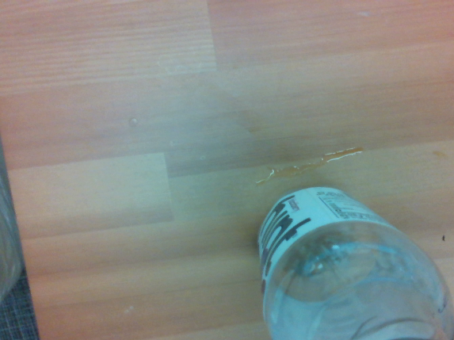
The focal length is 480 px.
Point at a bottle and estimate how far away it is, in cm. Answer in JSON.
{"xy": [349, 301], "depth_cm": 14.5}
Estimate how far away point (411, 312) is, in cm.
13.6
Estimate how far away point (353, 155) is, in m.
0.290
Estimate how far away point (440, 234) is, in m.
0.298
